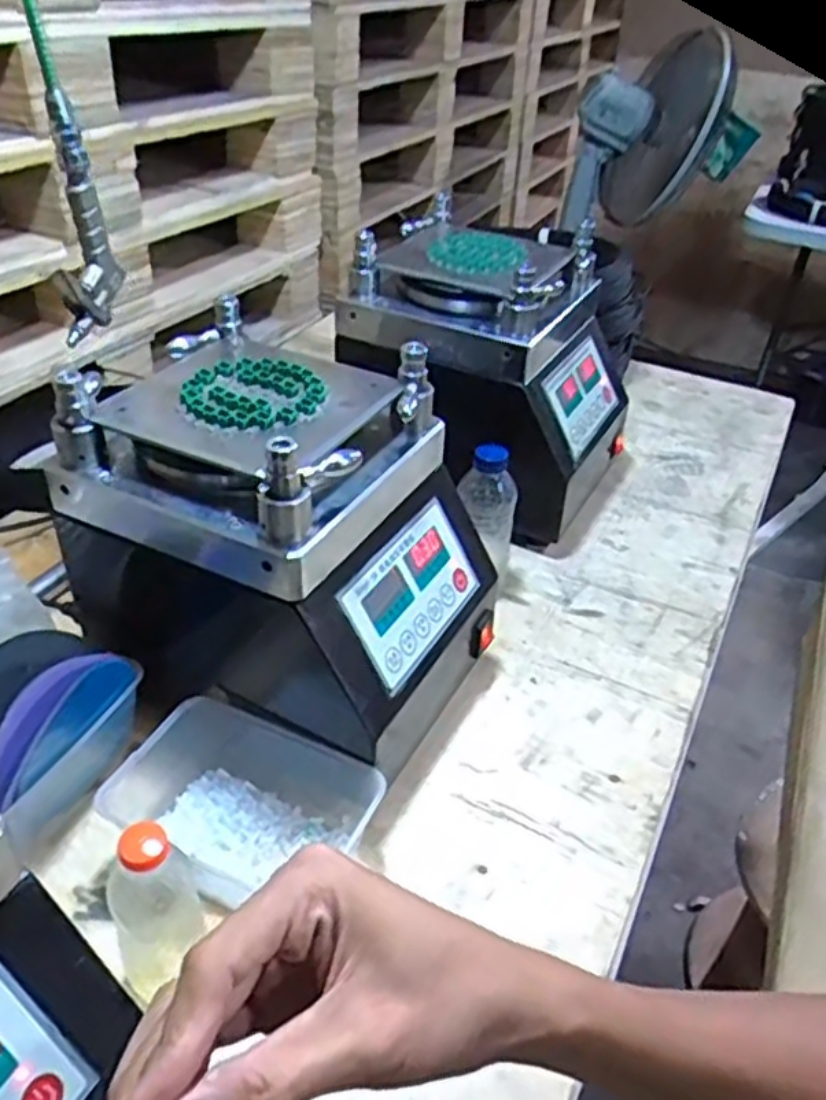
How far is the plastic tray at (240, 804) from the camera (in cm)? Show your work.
Opposite edges: (177, 708), (353, 849)
True span ≈ 16.4 cm
Span in pixels = sqrt((353 - 177)^2 + (849 - 708)^2) = 226 px
Focal length ≈ 850 px
Distance = focal length * true span / span in pixels = 850 * 16.4 / 226 = 61.7 cm
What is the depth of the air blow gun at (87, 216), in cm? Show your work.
Opposite edges: (58, 86), (98, 327)
True span ≈ 19.3 cm
Span in pixels = sqrt((98 - 58)^2 + (327 - 86)^2) = 244 px
Distance = focal length * true span / span in pixels = 850 * 19.3 / 244 = 67.2 cm
